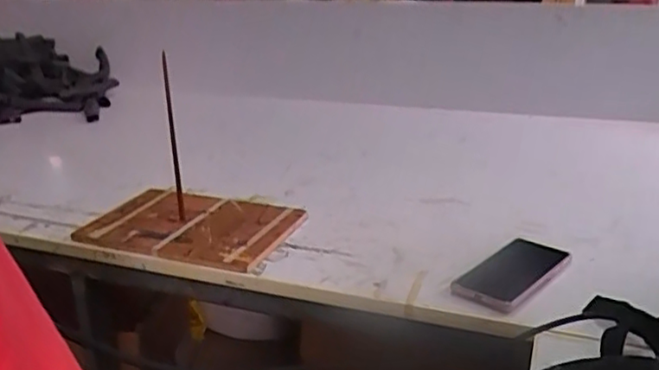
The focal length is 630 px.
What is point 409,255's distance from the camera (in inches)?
31.86

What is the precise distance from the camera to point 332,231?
0.896 m

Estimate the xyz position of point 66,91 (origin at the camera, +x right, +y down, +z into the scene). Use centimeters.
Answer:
(-71.1, -25.3, 169.3)

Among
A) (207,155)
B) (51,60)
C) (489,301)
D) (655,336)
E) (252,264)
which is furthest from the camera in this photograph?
(51,60)

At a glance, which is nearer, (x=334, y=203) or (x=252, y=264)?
(x=252, y=264)

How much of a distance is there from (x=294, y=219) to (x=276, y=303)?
0.496 feet

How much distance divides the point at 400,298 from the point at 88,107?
1147 mm

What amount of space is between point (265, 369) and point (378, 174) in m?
0.632

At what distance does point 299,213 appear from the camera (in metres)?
0.904

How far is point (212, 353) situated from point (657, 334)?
1258 mm

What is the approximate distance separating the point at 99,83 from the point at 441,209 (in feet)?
4.169

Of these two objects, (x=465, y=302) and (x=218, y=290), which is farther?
(x=218, y=290)

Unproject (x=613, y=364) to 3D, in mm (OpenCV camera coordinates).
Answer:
(224, 141, 494)

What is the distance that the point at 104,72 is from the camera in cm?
187.8

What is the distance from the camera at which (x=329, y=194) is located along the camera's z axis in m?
1.057

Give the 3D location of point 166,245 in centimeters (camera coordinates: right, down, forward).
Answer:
(-21.4, 8.0, 82.4)

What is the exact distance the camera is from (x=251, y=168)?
46.07 inches

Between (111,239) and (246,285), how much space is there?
0.703 feet

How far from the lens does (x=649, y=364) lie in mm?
472

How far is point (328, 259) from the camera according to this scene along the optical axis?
804 mm

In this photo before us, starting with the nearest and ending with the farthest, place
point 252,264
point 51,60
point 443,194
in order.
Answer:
1. point 252,264
2. point 443,194
3. point 51,60

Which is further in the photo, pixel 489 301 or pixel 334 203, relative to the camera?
pixel 334 203

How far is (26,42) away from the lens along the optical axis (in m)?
1.769
